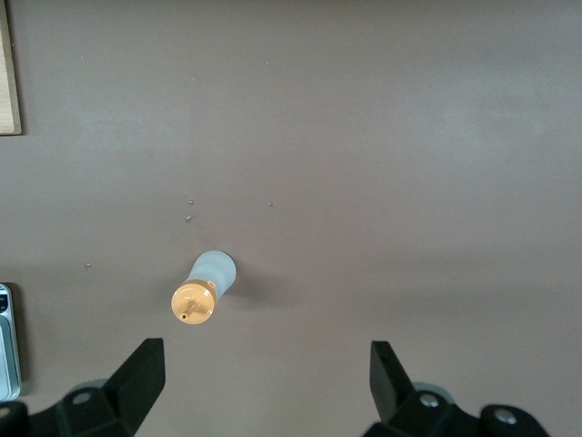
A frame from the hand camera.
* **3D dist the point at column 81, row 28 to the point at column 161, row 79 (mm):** 144
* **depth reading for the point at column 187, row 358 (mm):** 611
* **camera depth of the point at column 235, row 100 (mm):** 558
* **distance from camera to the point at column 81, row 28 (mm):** 543
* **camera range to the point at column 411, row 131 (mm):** 568
